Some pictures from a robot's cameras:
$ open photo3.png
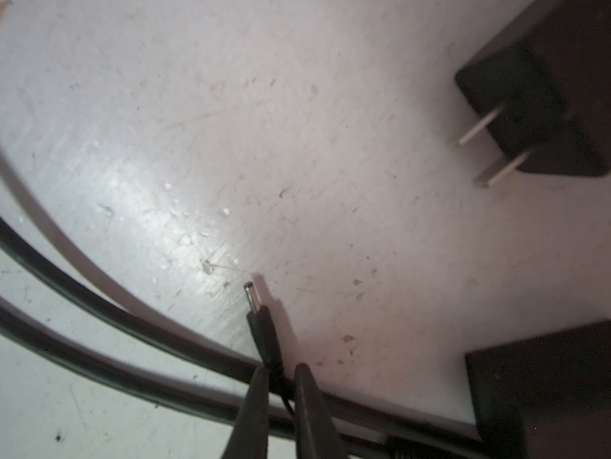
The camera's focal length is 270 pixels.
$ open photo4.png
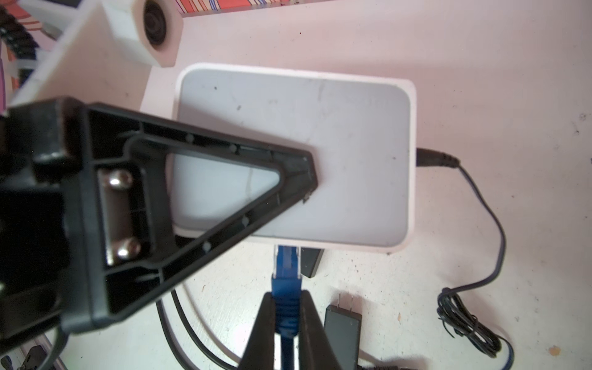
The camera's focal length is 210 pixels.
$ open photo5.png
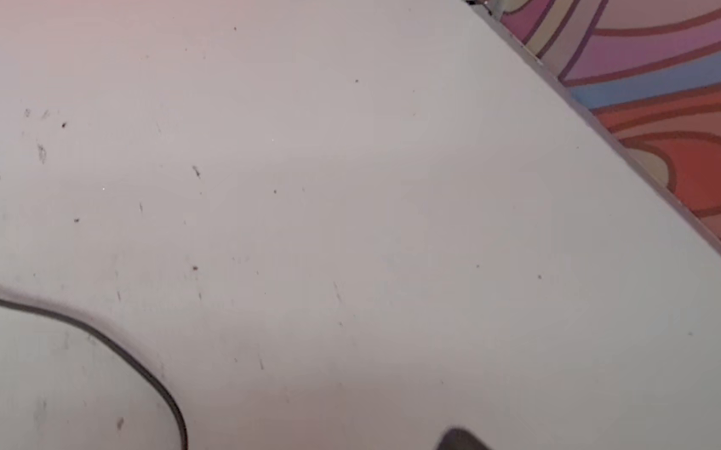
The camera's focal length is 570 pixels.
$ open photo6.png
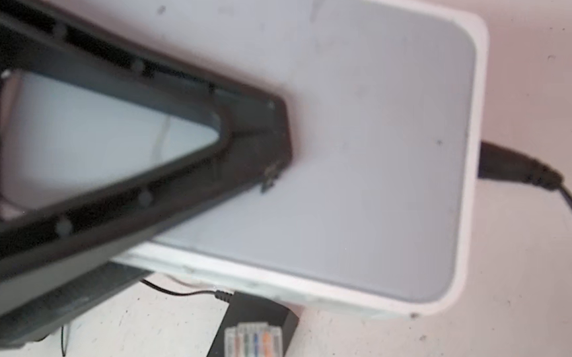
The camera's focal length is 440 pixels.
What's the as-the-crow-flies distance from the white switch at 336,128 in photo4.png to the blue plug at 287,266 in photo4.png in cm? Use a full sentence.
The blue plug at 287,266 in photo4.png lies at a distance from the white switch at 336,128 in photo4.png of about 6.0 cm.
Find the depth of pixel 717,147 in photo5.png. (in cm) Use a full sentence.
Pixel 717,147 in photo5.png appears at a camera distance of 37.6 cm.
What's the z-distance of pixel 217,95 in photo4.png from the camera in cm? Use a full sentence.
Judging by eye, pixel 217,95 in photo4.png is 8.9 cm from the camera.
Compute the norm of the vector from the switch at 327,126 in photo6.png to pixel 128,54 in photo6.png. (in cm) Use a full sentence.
The estimated distance from pixel 128,54 in photo6.png to the switch at 327,126 in photo6.png is 4.4 cm.
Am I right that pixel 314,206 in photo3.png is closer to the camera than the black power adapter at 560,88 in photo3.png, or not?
no
